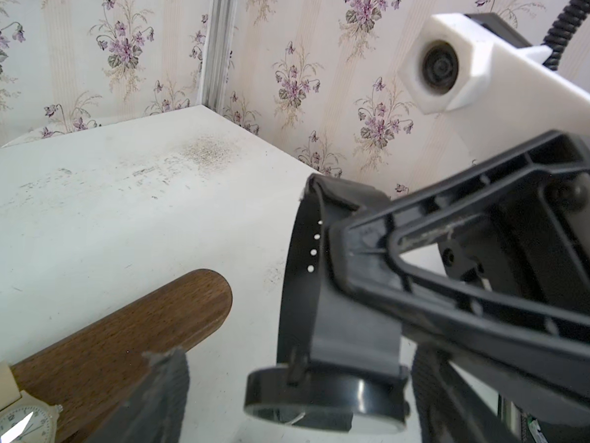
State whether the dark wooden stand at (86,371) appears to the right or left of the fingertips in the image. left
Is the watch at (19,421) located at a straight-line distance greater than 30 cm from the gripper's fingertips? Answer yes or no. no
